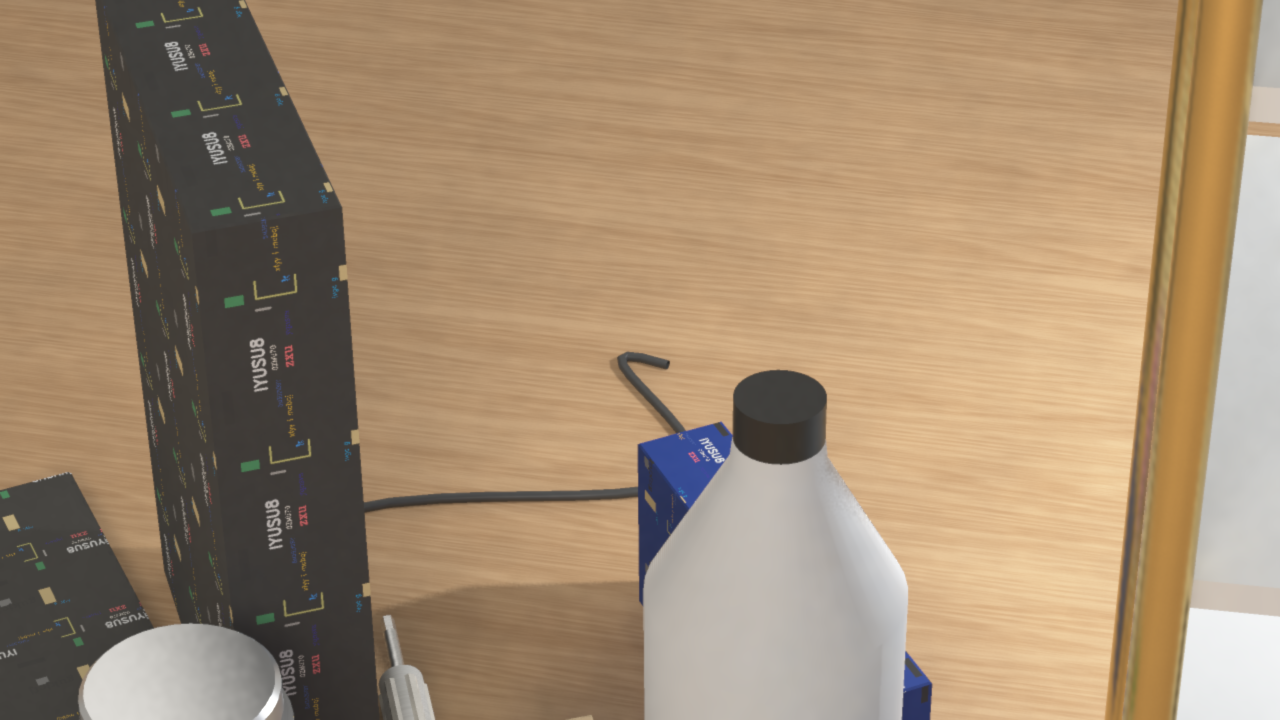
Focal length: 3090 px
Which sits closer to the camera, the spot at pixel (705, 362) or the spot at pixel (300, 675), in this frame? Answer in a sentence.
Answer: The spot at pixel (300, 675) is closest.
From where this photo was taken, how far away is the spot at pixel (666, 491)? Tell me briefly.
Answer: Roughly 4.3 ft.
How far from the camera would you say the spot at pixel (271, 712) is? Answer in a sentence.
Answer: The spot at pixel (271, 712) sits about 3.7 ft away.
